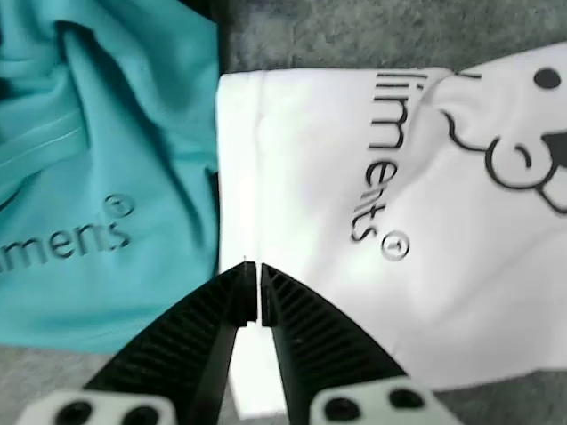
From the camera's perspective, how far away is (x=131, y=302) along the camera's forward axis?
19.1cm

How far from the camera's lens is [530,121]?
6.90 inches

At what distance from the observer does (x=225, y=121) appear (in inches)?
6.78

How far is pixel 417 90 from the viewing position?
174 mm

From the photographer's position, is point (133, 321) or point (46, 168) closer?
point (46, 168)

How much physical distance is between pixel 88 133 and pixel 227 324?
100 millimetres

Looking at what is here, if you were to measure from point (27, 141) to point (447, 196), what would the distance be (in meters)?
0.170

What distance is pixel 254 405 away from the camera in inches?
7.81

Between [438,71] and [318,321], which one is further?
[438,71]

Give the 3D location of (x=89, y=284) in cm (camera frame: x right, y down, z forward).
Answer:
(-9.2, 3.4, 19.0)

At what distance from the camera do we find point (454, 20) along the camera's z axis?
0.175 metres

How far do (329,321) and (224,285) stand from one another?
3.3 centimetres

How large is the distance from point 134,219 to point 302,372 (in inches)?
4.65

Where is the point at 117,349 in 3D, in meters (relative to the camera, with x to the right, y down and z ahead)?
(-0.079, 0.066, 0.193)

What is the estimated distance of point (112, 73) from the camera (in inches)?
6.02

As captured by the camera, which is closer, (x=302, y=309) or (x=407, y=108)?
(x=302, y=309)

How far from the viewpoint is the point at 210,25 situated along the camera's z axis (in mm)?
164

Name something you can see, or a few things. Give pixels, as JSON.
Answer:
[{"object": "hem", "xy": [239, 177]}]
